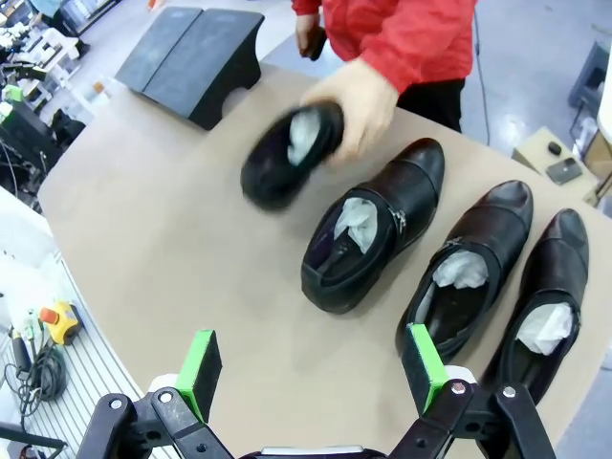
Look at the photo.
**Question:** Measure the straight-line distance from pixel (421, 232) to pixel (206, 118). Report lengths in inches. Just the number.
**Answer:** 17.1

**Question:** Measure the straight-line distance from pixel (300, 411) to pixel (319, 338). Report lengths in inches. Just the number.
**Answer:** 3.7

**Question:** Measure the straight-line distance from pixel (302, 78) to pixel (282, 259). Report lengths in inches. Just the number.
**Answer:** 14.6

